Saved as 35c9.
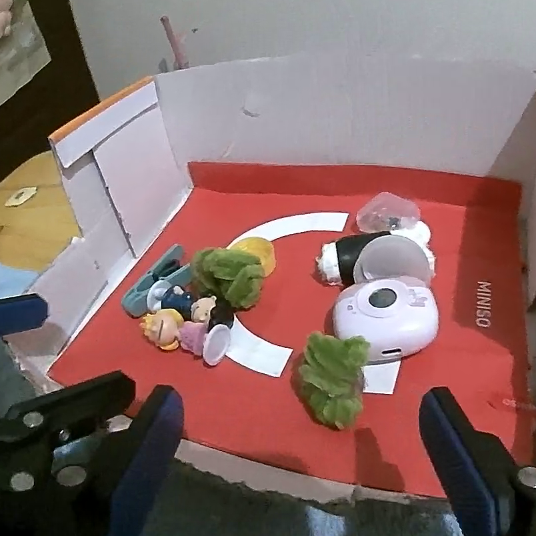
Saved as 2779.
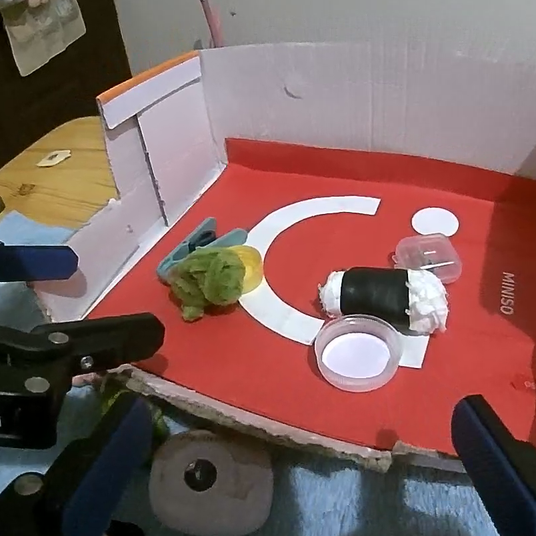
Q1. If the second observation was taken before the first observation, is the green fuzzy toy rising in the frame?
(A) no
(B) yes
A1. A

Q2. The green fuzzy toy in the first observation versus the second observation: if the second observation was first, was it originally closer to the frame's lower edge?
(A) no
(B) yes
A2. A

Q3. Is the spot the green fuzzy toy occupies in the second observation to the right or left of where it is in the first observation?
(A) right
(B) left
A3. B

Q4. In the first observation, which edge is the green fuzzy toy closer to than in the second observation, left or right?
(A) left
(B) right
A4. B

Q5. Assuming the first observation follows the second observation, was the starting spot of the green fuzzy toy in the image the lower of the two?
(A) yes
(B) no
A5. B

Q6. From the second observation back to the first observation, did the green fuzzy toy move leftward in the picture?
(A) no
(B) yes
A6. A

